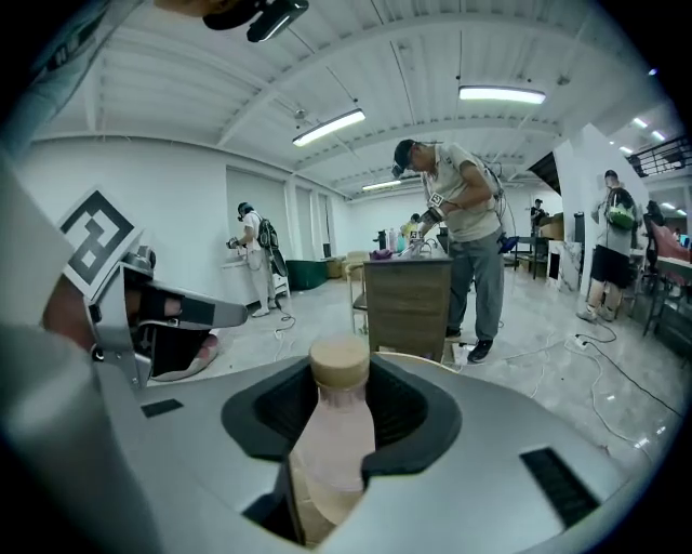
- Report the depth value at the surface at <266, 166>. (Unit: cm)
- That's 288.7 cm.
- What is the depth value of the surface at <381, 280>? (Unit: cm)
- 89.8 cm, roughly.
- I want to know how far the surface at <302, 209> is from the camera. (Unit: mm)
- That's 4049 mm.
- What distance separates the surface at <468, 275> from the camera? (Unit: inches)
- Depth: 39.4 in.
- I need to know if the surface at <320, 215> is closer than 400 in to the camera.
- yes
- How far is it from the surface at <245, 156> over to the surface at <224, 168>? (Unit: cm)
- About 45.3 cm, straight-line.
